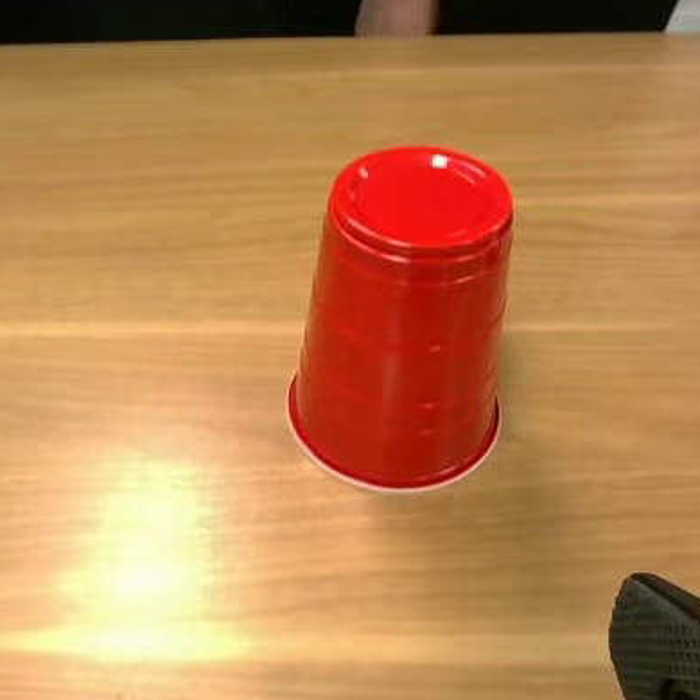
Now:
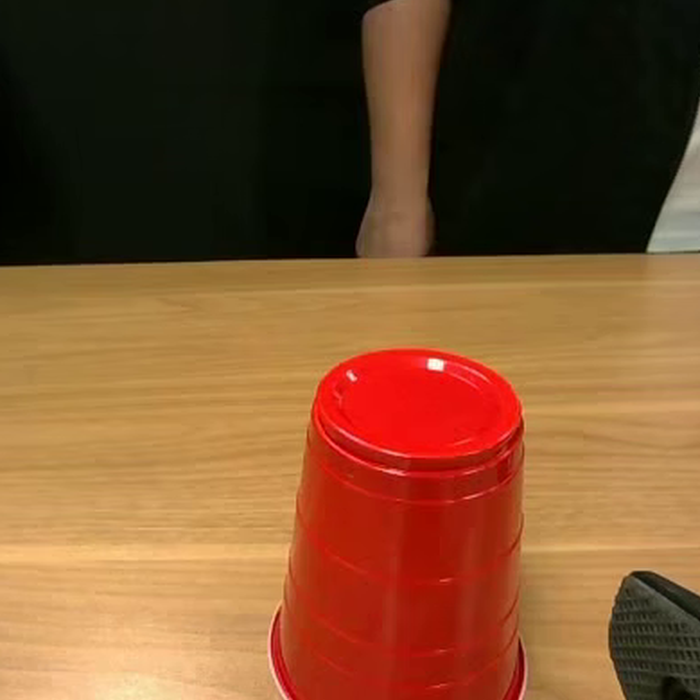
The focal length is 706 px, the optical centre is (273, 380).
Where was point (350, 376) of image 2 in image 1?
[362, 172]
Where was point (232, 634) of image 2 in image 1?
[256, 394]
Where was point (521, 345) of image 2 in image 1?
[532, 134]
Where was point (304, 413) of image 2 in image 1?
[318, 202]
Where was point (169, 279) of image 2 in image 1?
[182, 59]
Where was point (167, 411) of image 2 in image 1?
[189, 199]
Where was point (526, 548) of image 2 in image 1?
[510, 326]
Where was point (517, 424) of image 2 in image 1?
[507, 217]
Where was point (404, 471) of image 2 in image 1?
[406, 258]
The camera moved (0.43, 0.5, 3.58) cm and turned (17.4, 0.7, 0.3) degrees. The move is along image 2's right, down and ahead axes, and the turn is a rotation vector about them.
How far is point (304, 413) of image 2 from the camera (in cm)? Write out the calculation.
Match in image 1: (318, 202)
Lens distortion: small
With the camera's turn undone = (318, 202) rotated by (-17.4, -0.7, -0.3) degrees = (308, 420)
Parallax in y = 420 − 413 = 7 px, too small to triangulate
Depth by eye ≈ 40.4 cm
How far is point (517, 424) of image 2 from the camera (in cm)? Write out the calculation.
Match in image 1: (507, 217)
Lens distortion: small
With the camera's turn undone = (507, 217) rotated by (-17.4, -0.7, -0.3) degrees = (492, 433)
Parallax in x = 492 − 517 = -25 px
Pixels from centre = 492 − 273 = 219 px
Depth = (focal length × move right − pixels from centre × move ahead) ÷ parallax = (706 × 0.43 − 219 × 3.58) ÷ (-25) = (303.58 − 784.02) ÷ (-25) = -480.44 ÷ (-25) = 19.2 cm
